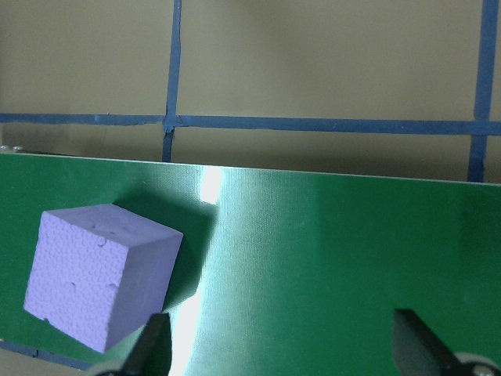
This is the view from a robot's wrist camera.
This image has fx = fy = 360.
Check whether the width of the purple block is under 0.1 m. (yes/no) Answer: Yes
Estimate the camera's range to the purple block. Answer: Around 0.199 m.
